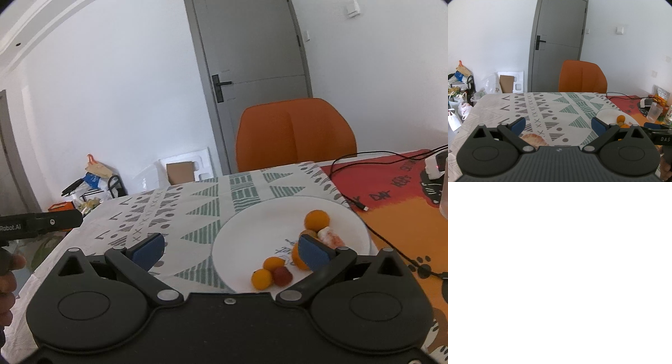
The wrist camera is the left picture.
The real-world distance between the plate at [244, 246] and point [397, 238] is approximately 245 millimetres.
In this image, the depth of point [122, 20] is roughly 1265 millimetres.
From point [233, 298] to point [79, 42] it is 2457 millimetres.
